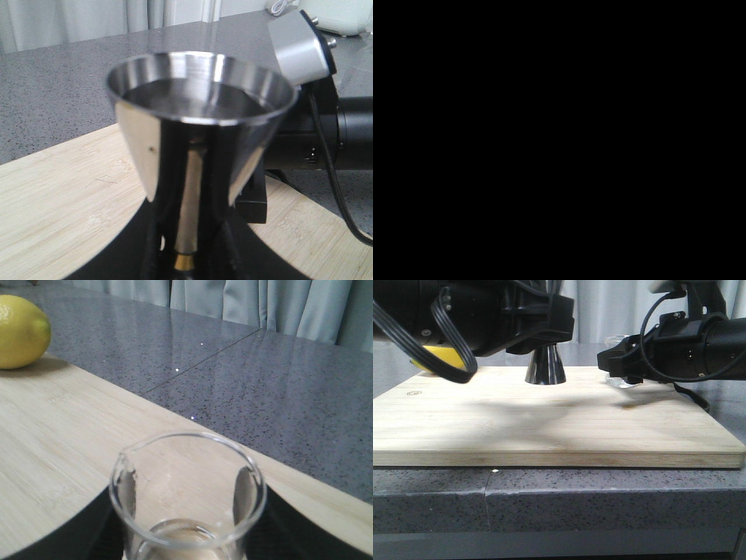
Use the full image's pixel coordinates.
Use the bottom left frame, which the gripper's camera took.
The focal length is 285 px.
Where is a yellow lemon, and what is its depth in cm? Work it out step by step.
Pixel: (20, 331)
Endpoints: (25, 299), (25, 365)
Apparent size = 365 - 299 = 66 px
Real size: about 5.9 cm
Distance = focal length * real size / apparent size = 285 * 5.9 / 66 = 25.5 cm
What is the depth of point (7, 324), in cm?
24.1
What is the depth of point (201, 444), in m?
0.109
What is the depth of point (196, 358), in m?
0.374
